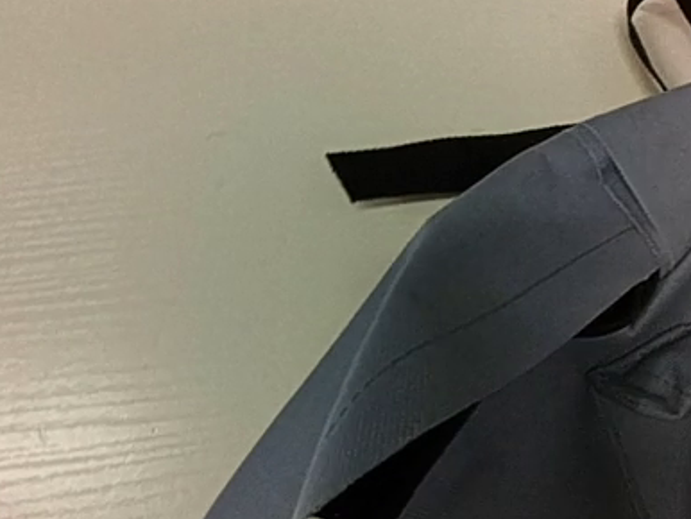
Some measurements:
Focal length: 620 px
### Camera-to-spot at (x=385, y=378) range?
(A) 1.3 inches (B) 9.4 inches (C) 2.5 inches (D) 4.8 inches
D

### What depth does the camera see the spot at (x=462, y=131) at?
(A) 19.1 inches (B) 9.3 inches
B

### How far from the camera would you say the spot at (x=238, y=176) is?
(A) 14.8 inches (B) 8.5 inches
B

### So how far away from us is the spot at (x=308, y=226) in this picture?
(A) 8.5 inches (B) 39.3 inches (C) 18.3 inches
A

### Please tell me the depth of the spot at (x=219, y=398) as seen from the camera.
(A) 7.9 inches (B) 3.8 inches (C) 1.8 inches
A

